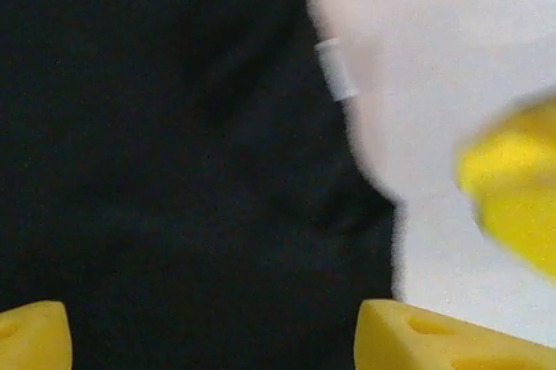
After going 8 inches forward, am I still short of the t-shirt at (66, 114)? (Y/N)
N
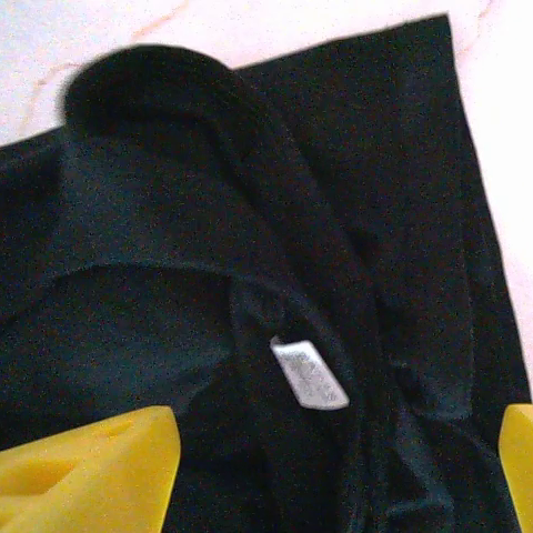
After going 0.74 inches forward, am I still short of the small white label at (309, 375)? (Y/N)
Y
